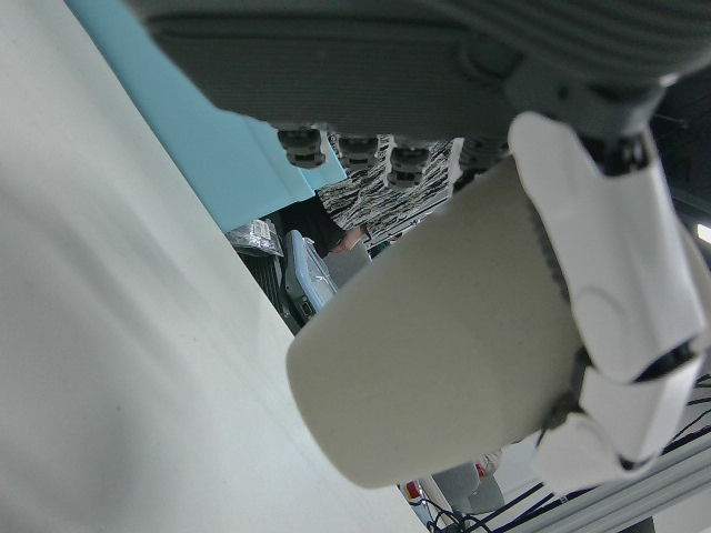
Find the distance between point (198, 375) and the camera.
10.9 inches, roughly.

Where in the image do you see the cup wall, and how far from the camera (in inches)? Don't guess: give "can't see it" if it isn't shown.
(444, 334), 4.6 inches

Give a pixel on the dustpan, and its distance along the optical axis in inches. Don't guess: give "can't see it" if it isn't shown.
can't see it

